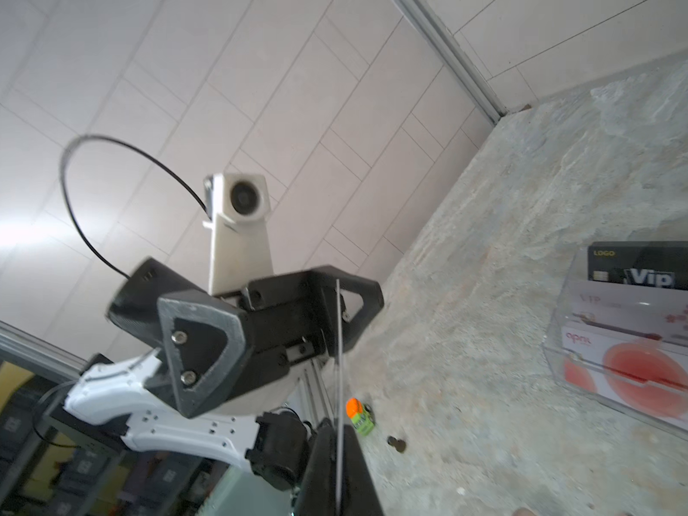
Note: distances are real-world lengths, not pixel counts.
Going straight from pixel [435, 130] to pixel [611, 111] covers 340 mm.
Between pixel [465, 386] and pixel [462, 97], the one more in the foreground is pixel [465, 386].
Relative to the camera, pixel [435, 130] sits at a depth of 737 mm.
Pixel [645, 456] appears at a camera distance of 230 mm.
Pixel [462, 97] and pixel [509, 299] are 528 mm apart.
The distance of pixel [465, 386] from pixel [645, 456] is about 173 mm.
